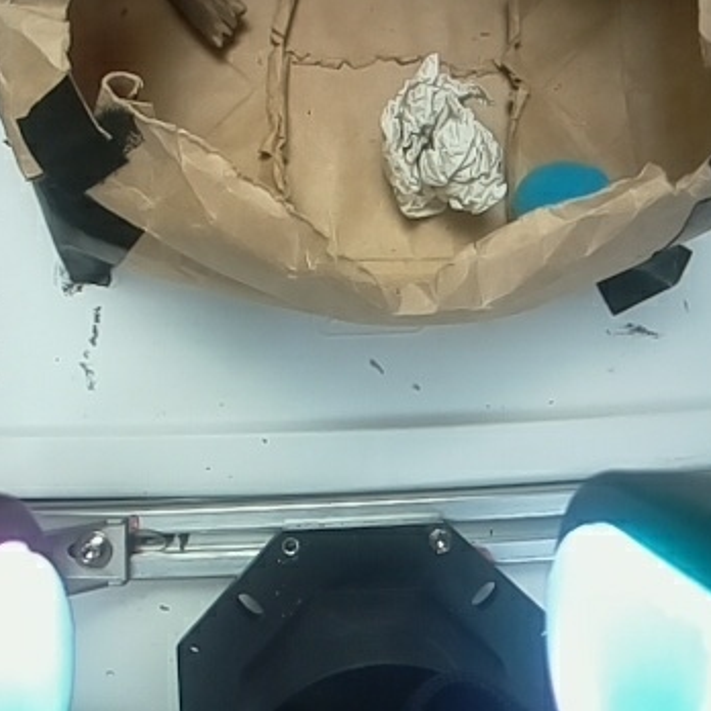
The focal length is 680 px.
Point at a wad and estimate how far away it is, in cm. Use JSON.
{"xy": [438, 139], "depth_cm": 26.6}
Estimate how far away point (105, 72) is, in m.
0.30
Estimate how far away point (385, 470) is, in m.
0.28
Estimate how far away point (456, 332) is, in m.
0.29
